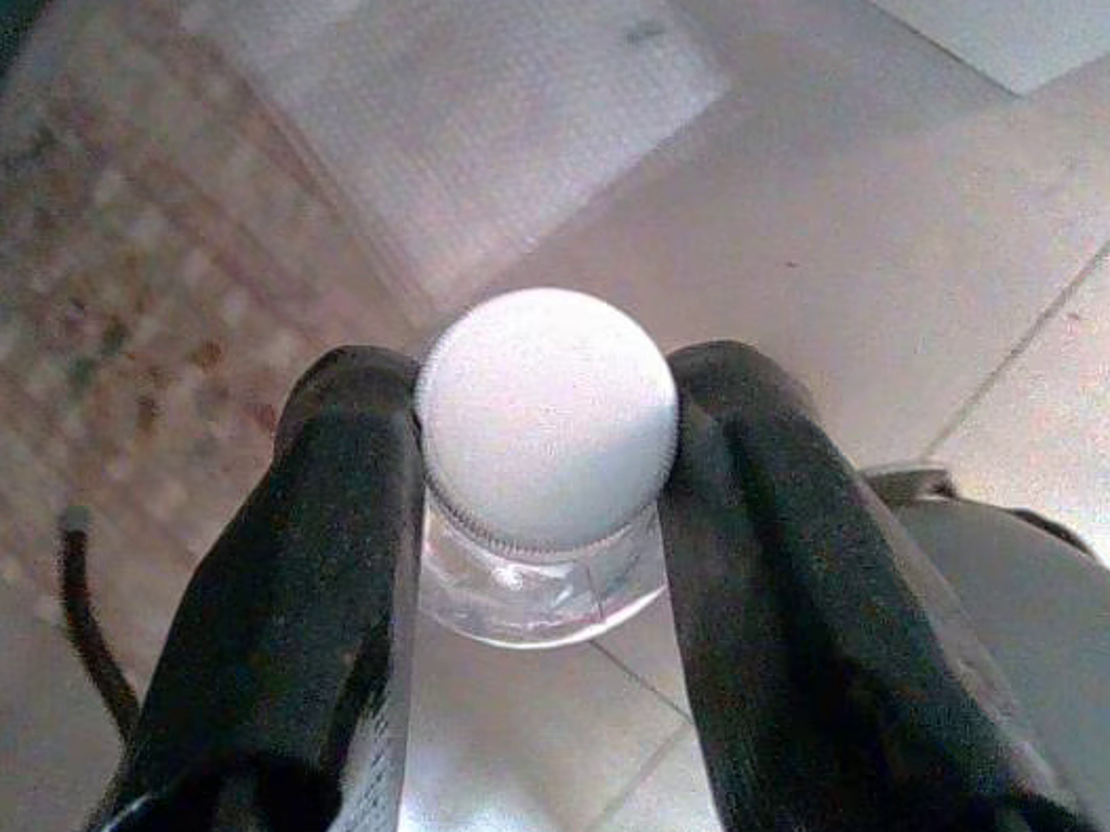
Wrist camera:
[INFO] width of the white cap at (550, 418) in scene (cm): 2.6
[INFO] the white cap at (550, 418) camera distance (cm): 8.7
